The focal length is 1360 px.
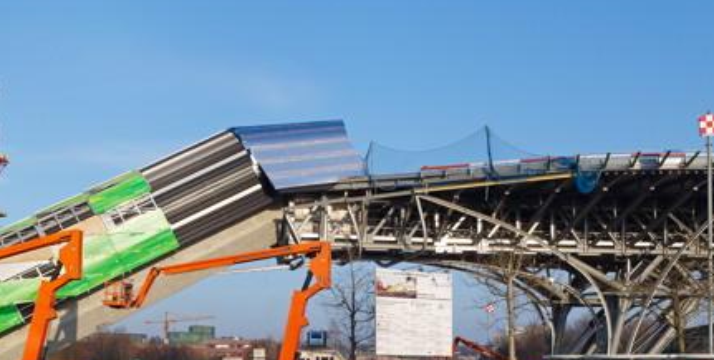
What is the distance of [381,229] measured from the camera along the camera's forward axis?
195ft

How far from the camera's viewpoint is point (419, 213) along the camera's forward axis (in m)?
57.4

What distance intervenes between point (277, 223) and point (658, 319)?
71.6 feet

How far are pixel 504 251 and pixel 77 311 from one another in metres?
19.7

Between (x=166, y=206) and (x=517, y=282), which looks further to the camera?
(x=517, y=282)

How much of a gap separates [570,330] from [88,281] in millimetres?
28995

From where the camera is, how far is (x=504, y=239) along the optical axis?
6234cm

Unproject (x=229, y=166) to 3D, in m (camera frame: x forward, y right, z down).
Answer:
(52.81, -4.97, -0.52)

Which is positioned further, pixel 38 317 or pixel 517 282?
pixel 517 282

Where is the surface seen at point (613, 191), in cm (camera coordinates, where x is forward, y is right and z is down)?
(5929, 1112, 49)

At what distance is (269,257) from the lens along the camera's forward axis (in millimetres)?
47799

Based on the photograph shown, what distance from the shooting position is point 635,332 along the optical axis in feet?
209

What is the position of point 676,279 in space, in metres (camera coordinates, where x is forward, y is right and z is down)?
(64.43, 15.00, 4.66)

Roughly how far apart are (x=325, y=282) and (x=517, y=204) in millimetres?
21593

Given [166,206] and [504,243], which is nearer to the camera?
[166,206]

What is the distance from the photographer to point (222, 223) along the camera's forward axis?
5318 cm

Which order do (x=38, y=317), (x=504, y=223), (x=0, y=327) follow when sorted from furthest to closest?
(x=504, y=223) → (x=0, y=327) → (x=38, y=317)

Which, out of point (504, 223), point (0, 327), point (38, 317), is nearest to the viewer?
point (38, 317)

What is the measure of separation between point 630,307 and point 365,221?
15.1 m

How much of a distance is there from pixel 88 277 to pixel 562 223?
2344cm

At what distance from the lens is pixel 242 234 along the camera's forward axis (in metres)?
54.2

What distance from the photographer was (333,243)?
186 ft

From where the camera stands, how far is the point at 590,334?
67.6 m
